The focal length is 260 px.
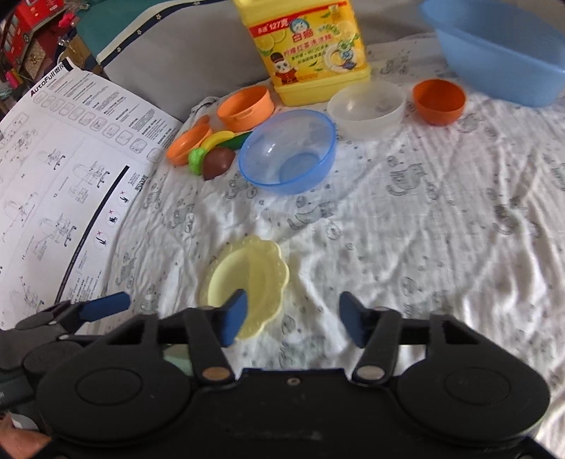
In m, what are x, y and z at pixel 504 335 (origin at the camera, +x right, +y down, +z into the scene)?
(0.153, 0.073, 0.131)

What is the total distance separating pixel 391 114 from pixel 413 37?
0.273 m

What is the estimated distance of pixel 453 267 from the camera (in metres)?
0.177

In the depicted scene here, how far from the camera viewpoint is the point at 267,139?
288 mm

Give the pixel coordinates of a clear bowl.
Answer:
(367,106)

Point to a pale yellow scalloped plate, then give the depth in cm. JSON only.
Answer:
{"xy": [254, 275], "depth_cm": 22.9}

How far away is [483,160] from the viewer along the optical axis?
211mm

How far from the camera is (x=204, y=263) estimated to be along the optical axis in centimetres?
26.7

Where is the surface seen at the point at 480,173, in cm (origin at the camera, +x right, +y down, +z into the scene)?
(18.7, -5.9, 20.6)

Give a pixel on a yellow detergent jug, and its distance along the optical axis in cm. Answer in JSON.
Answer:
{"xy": [307, 53], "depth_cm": 29.5}

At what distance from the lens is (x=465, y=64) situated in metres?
0.239

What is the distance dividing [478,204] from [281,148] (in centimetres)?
22.2

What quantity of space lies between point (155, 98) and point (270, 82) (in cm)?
33.8

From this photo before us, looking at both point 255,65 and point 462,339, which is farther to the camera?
point 255,65

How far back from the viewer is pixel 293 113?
0.274m

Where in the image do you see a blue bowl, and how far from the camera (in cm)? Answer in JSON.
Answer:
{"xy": [288, 152], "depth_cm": 30.8}

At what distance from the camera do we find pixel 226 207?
30.3 cm

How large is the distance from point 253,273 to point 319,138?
165mm

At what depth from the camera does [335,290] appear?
202 millimetres

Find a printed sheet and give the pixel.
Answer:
(64, 170)

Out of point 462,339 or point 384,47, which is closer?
point 462,339

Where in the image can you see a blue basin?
(501, 53)
